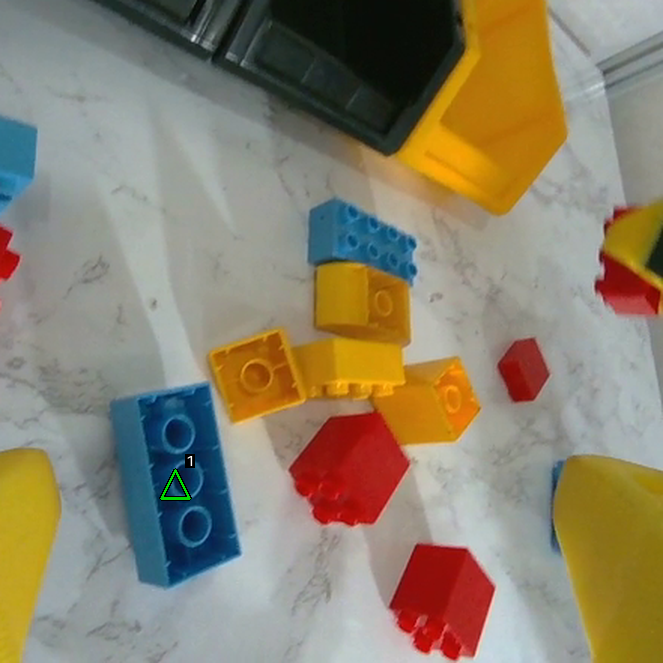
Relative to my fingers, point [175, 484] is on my left.
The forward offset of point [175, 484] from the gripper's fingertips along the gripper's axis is 8.0 cm.
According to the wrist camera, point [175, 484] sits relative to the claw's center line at 8.7 cm down.
